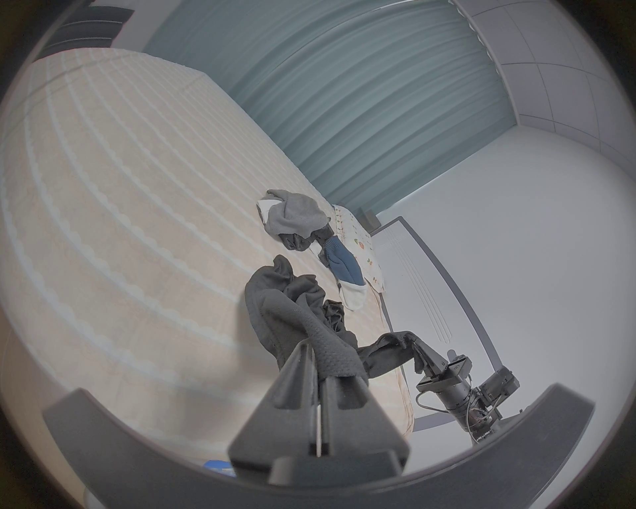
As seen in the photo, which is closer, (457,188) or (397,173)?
(457,188)

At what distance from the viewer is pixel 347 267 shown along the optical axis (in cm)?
64.4

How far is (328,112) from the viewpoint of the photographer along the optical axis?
1.191 m

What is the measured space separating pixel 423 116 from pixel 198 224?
1.901 m

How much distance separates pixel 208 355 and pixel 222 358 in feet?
0.073

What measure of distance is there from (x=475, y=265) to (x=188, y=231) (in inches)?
48.25

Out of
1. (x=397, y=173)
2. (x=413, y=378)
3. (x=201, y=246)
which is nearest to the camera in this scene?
(x=201, y=246)

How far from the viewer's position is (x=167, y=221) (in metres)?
0.231

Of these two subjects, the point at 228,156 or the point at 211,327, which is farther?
the point at 228,156

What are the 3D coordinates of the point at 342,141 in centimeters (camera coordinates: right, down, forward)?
(21.9, -99.3, 134.5)

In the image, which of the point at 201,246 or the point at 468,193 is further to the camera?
the point at 468,193

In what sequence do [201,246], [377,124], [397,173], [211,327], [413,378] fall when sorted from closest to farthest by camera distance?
1. [211,327]
2. [201,246]
3. [413,378]
4. [377,124]
5. [397,173]

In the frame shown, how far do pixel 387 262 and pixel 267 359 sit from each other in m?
1.142

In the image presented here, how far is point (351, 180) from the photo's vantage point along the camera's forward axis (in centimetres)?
157.1

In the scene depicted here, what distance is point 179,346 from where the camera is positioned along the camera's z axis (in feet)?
0.549

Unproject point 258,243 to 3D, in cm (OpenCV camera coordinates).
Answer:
(-14.6, -2.6, 41.1)

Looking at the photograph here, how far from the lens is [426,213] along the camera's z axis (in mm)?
1281

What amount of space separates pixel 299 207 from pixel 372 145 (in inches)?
51.79

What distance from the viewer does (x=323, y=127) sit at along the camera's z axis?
1.273 meters

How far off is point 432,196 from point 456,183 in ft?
0.872

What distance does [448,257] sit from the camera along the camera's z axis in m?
0.907

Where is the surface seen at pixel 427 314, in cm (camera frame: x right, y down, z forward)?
(58.5, 32.2, 78.6)

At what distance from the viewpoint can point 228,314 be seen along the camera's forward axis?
25.4 centimetres
